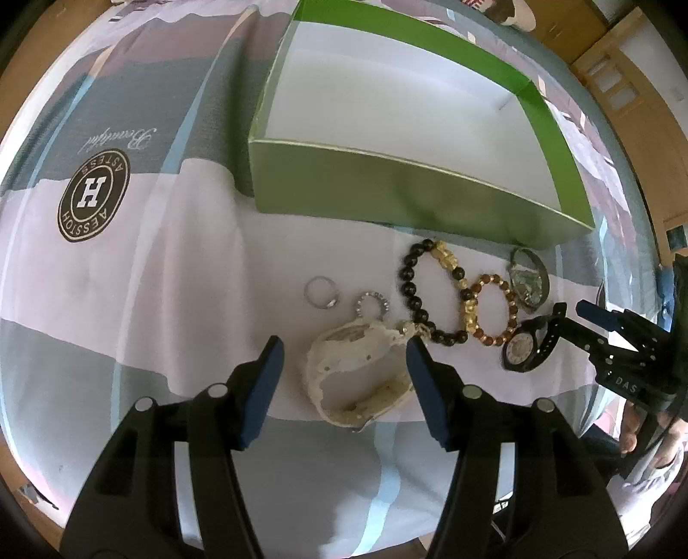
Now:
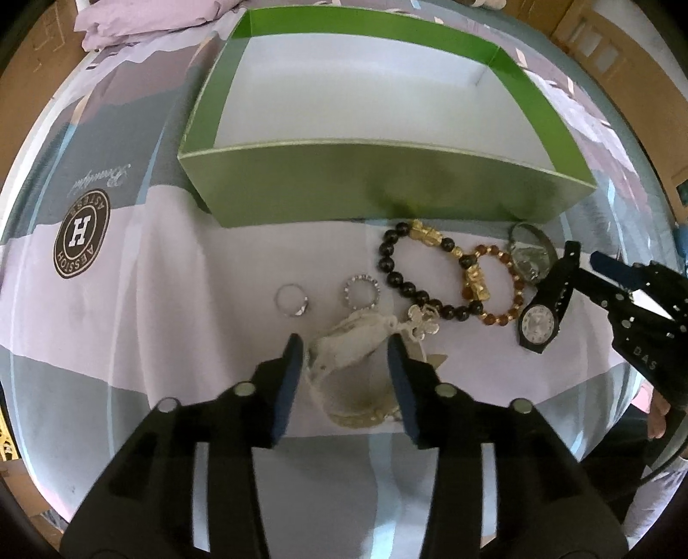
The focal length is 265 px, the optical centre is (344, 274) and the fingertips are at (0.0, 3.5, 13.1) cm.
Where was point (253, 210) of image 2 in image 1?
[297, 202]
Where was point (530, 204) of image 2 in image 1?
[532, 233]
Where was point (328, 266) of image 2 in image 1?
[358, 265]
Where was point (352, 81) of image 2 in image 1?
[388, 87]
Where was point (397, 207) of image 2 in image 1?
[423, 219]
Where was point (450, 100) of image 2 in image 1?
[474, 122]
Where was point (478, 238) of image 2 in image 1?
[484, 258]
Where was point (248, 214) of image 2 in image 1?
[290, 204]
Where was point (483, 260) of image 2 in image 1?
[486, 287]
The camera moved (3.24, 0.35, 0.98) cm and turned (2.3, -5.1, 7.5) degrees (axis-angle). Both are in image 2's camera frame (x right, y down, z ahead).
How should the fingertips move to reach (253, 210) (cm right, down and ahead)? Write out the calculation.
In image 1: (297, 202)
Lens distortion: small
Corrected for the turn = (297, 202) rotated by (-2.3, 5.1, -7.5) degrees = (313, 219)
Parallax in x = 313 - 253 = 60 px
Pixels from centre = 313 - 344 = -31 px
Depth = (focal length * move right - pixels from centre * move ahead) / parallax = (265 * 3.24 - (-31) * 0.98) / 60 = (858.6 - (-30.38)) / 60 = 888.98 / 60 = 14.8 cm
Right of the camera ≈ -5.4 cm
Down from the camera ≈ -3.8 cm
Offset = (right, down, depth) - fingertips = (-5.4, -3.8, 14.8) - (0.0, 3.5, 13.1) = (-5.4, -7.3, 1.7) cm
Would closing now pinch that exact spot? no
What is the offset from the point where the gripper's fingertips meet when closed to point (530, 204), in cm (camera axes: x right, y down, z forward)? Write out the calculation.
In image 1: (532, 233)
Lens distortion: too large to triangulate
Estimated depth ≈ 15.6 cm
Right of the camera ≈ 13.9 cm
Down from the camera ≈ -5.2 cm
Offset = (right, down, depth) - fingertips = (13.9, -5.2, 15.6) - (0.0, 3.5, 13.1) = (13.9, -8.7, 2.5) cm
Would closing now pinch that exact spot? no
